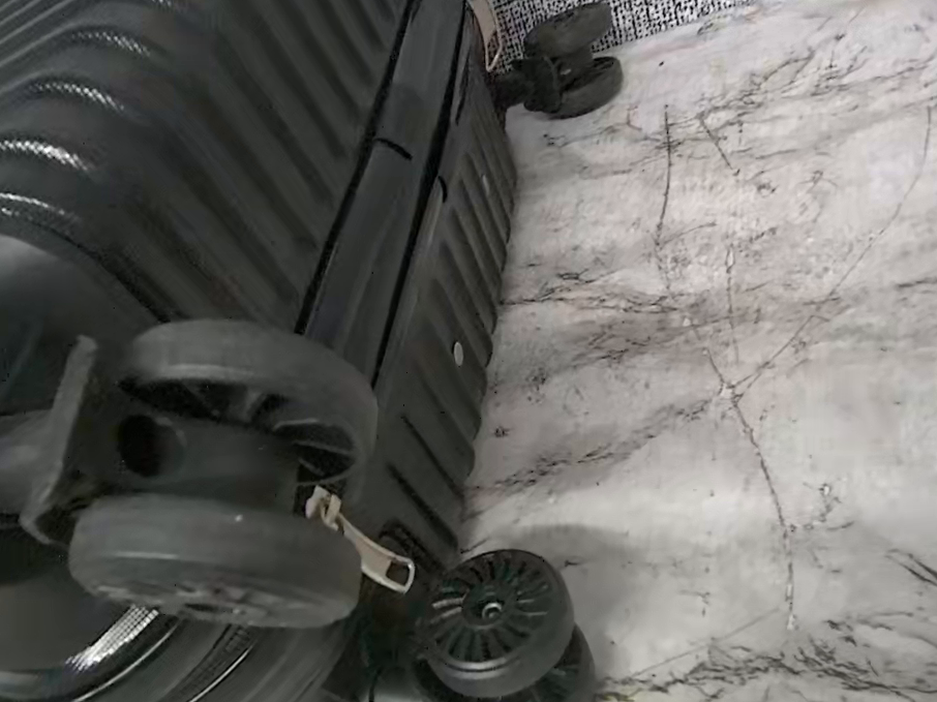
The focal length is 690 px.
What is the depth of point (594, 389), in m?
0.32
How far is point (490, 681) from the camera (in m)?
0.21
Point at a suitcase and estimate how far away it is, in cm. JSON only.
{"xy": [188, 121], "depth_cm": 17.4}
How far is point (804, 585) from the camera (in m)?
0.23
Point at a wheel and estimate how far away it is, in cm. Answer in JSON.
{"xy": [216, 560], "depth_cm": 10.7}
